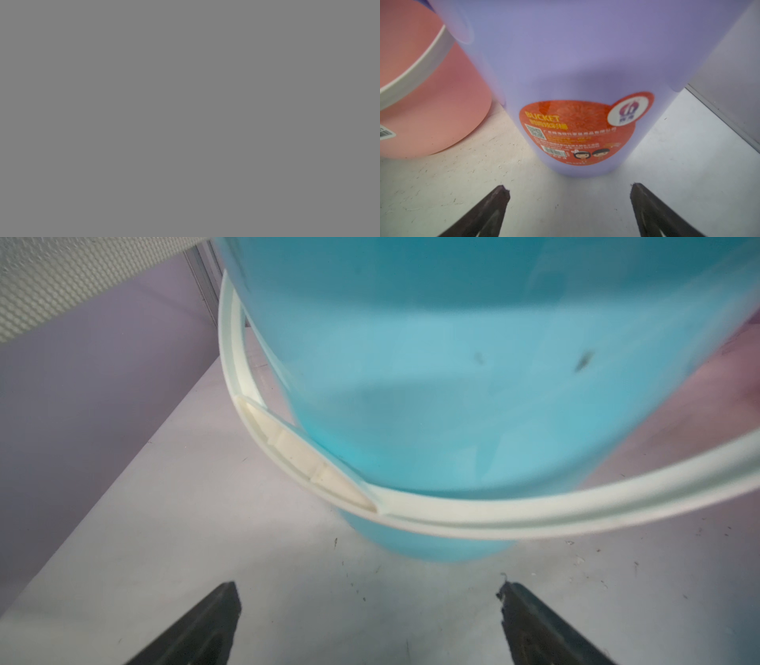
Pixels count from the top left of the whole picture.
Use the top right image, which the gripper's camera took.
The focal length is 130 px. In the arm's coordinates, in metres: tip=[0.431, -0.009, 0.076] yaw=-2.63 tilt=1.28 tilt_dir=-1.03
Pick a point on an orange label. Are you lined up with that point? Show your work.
Orange label: pixel (577, 131)
Going straight down, the gripper lands at: (572, 215)
Gap right in the image ≈ 0.008 m
Gap up in the image ≈ 0.016 m
Image right, in the arm's axes = (cos(yaw), sin(yaw)) = (cos(-2.63), sin(-2.63)) = (-0.872, -0.490)
Image up, in the arm's axes = (-sin(yaw), cos(yaw)) = (0.490, -0.872)
Move = gap right × image right + gap up × image up = 0.008 × (-0.872, -0.490) + 0.016 × (0.490, -0.872) = (0.001, -0.018) m
Goal = tip + move = (0.431, -0.009) + (0.001, -0.018) = (0.432, -0.027) m
Length of the move = √(0.001² + (-0.018)²) = 0.018 m
Lined up (within 0.02 m)? 0.018 < 0.02, so yes
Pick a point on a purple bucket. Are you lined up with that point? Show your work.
Purple bucket: pixel (585, 61)
Going straight down, the gripper lands at: (572, 215)
Gap right in the image ≈ 0.011 m
Gap up in the image ≈ 0.014 m
Image right, in the arm's axes = (cos(yaw), sin(yaw)) = (cos(-2.63), sin(-2.63)) = (-0.872, -0.490)
Image up, in the arm's axes = (-sin(yaw), cos(yaw)) = (0.490, -0.872)
Move = gap right × image right + gap up × image up = 0.011 × (-0.872, -0.490) + 0.014 × (0.490, -0.872) = (-0.003, -0.018) m
Goal = tip + move = (0.431, -0.009) + (-0.003, -0.018) = (0.428, -0.027) m
Length of the move = √((-0.003)² + (-0.018)²) = 0.018 m
Lined up (within 0.02 m)? 0.018 < 0.02, so yes
